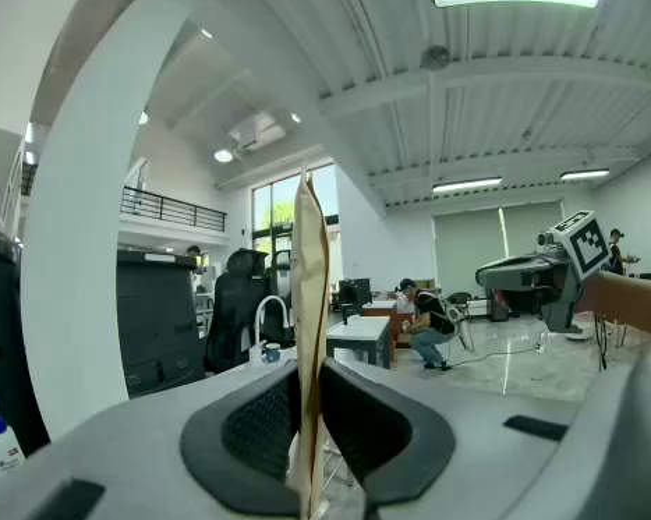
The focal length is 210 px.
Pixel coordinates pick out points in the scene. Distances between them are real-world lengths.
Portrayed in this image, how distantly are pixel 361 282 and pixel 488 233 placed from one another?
334.4 centimetres

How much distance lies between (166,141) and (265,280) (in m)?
6.523

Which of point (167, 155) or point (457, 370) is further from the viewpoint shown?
point (167, 155)

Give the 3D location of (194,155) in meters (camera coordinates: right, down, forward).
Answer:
(-4.317, -3.529, 5.796)

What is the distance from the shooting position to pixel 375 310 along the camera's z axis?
113.88 inches

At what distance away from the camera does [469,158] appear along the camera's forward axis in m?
2.929

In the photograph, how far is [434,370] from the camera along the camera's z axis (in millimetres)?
2390

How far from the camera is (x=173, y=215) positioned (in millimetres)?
5517

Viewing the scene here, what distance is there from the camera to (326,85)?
1.641 meters

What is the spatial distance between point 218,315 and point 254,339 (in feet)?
1.235

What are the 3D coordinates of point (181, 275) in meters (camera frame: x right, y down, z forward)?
(-0.637, 0.072, 0.814)

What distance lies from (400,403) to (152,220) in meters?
7.129

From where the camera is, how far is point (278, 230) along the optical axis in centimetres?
652.4

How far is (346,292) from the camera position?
4819mm

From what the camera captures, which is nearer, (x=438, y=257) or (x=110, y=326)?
(x=110, y=326)

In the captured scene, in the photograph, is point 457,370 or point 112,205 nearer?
point 112,205

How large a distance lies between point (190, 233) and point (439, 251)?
23.909 feet

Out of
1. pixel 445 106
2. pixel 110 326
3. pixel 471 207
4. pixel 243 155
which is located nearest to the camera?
pixel 110 326

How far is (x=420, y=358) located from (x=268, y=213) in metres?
5.881

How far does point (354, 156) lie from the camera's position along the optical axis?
9.056 ft

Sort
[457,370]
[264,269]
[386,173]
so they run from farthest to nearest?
[386,173] → [457,370] → [264,269]

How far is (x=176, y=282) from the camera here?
0.780 metres

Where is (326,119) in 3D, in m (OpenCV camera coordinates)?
(0.038, -1.371, 1.827)
